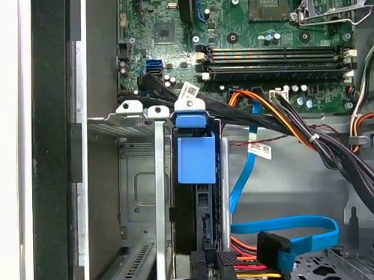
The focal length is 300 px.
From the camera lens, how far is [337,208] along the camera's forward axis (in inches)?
12.53

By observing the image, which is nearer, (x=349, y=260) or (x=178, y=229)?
(x=178, y=229)

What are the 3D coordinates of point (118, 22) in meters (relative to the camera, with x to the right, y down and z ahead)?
(-0.072, -0.124, 0.318)

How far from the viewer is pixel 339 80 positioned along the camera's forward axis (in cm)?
30.8

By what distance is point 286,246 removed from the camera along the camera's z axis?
0.471 feet

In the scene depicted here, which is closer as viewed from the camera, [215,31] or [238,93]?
[238,93]

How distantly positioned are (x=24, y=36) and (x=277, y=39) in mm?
281

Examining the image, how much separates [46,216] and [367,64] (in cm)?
32.1

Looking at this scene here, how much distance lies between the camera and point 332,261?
0.938ft

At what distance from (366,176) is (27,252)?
34.7 cm

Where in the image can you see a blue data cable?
(306, 221)

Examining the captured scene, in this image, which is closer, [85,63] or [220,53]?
[85,63]

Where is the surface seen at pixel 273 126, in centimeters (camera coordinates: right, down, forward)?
(7.6, -1.2, 25.8)

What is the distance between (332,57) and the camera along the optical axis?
0.993 ft

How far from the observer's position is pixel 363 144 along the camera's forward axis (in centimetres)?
27.4

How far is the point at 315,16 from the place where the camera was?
305 millimetres

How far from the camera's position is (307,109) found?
0.306 m

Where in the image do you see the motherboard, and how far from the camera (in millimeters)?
[269,35], 307 millimeters

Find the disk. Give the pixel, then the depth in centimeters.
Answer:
[195, 159], 16.8 centimeters

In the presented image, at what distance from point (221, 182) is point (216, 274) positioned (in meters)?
0.052
